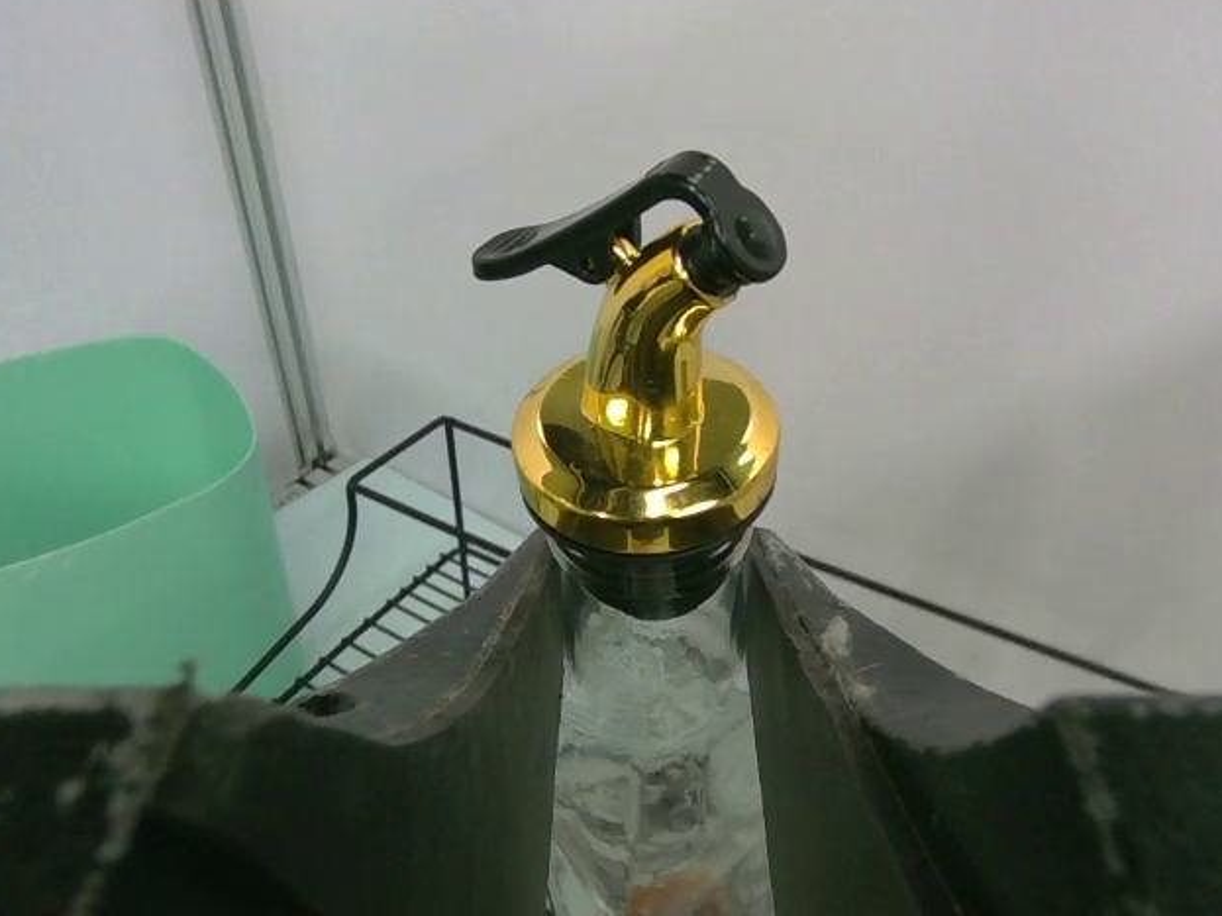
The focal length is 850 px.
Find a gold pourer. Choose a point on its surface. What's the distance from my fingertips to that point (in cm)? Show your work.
Where the fingertips would meet: at (657, 546), depth ≈ 14.9 cm
Gold pourer: at (650, 424), depth ≈ 10.5 cm
Ahead = object depth - fingertip depth = 10.5 - 14.9 = -4.4 cm
Right of the fingertips ≈ -0.1 cm
Down from the fingertips ≈ -2.0 cm
Straight-line distance = sqrt(ahead^2 + right^2 + down^2) = sqrt((-4.4)^2 + (-0.1)^2 + (-2.0)^2) = 4.8 cm
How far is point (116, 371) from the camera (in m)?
0.556
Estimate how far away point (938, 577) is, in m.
0.565
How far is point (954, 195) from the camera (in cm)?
44.5
